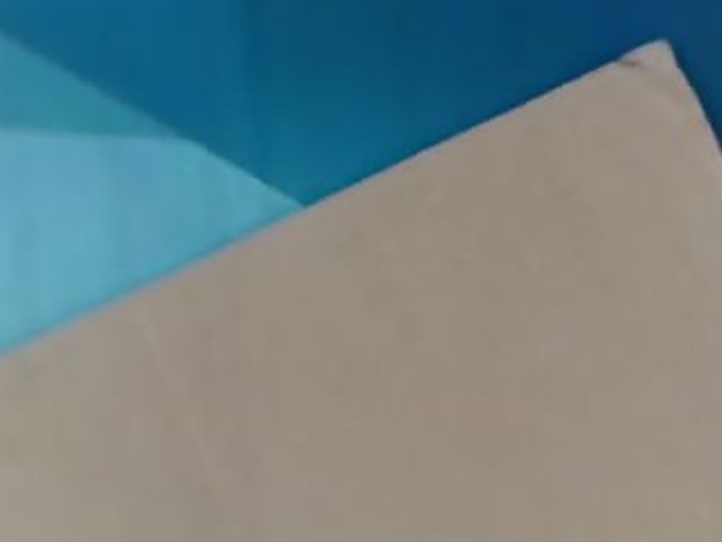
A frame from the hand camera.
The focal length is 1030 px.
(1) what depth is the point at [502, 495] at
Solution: It's roughly 0.384 metres from the lens.
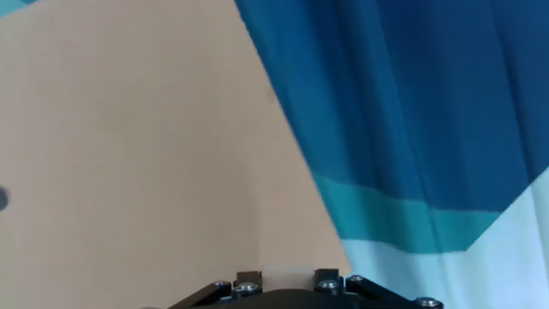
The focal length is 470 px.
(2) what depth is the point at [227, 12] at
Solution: It's roughly 0.380 metres from the lens.
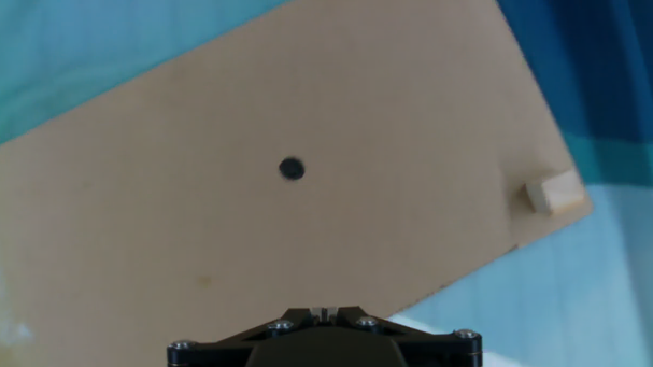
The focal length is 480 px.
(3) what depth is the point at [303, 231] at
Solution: It's roughly 0.437 metres from the lens.
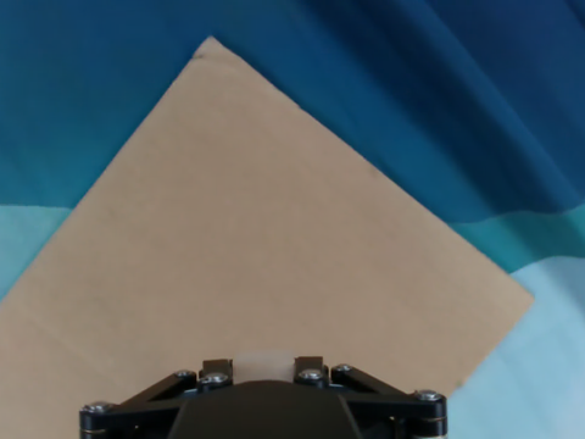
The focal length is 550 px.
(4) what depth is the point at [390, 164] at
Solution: It's roughly 0.390 metres from the lens.
